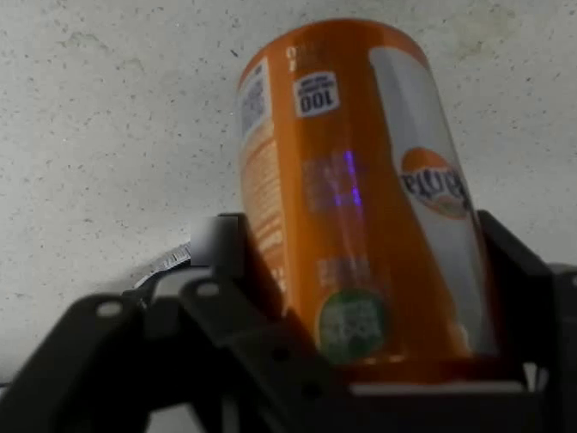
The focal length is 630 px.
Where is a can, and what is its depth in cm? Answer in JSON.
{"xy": [364, 231], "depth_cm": 12.9}
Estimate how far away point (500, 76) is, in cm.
40.9
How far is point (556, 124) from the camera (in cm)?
44.0
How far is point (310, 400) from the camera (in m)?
0.083
